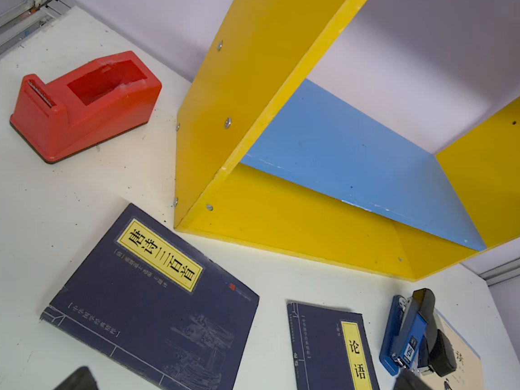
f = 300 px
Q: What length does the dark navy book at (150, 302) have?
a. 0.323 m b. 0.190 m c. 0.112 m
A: b.
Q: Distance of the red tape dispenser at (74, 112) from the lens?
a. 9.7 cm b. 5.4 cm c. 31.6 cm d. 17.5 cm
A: c.
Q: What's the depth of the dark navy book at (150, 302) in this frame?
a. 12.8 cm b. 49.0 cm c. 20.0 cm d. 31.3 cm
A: d.
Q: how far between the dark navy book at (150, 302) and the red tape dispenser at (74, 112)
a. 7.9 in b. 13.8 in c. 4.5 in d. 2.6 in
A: a.
